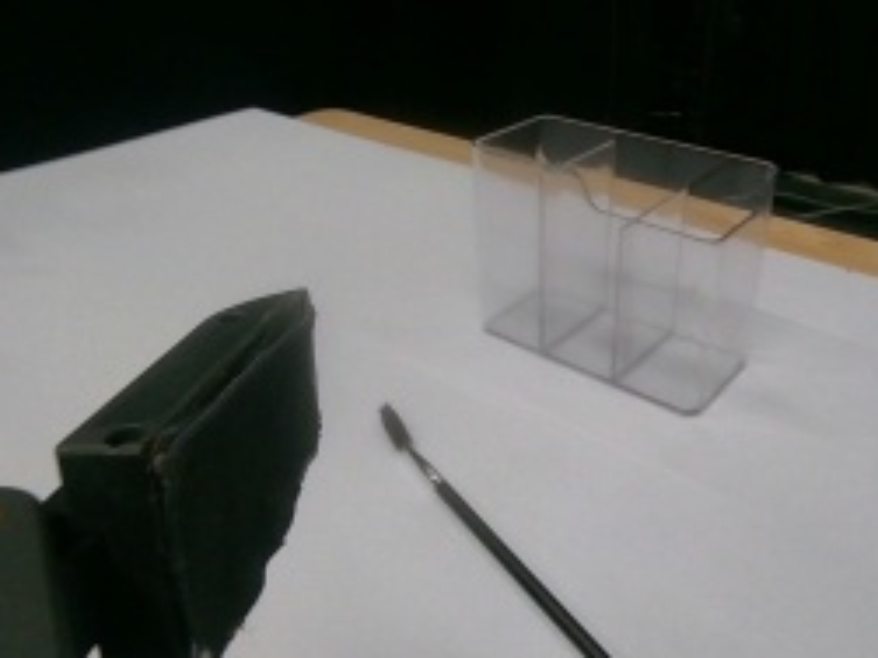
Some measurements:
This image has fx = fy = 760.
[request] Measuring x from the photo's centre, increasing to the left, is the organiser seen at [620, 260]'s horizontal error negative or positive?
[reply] negative
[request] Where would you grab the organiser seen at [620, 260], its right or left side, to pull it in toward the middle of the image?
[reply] left
